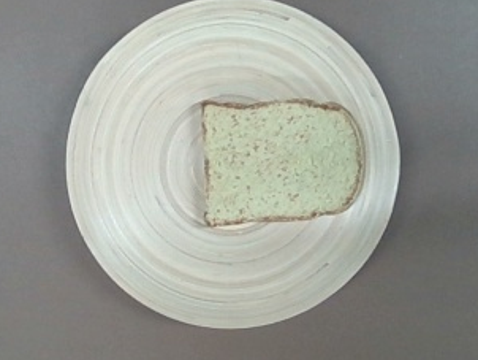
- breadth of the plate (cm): 30.3
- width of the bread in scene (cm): 14.3
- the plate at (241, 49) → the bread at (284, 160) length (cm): 10.9
